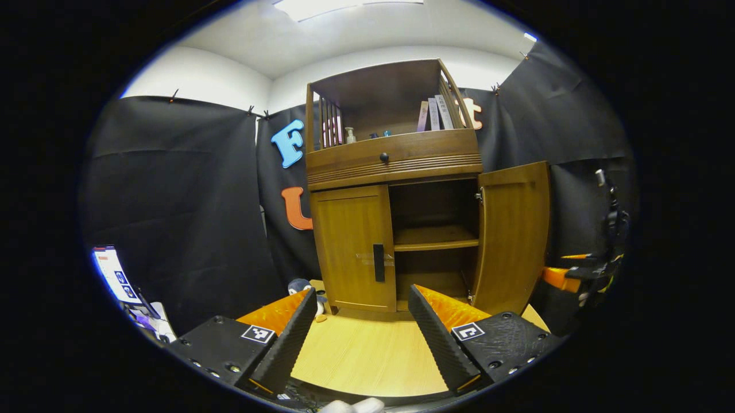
The surface at (378,262) lies at a distance from the surface at (383,92) of about 78.5 cm.
Relative to the camera, the surface at (482,172) sits at a depth of 40.7 cm.
The z-distance from the camera to the surface at (383,92) is 66.5 cm.
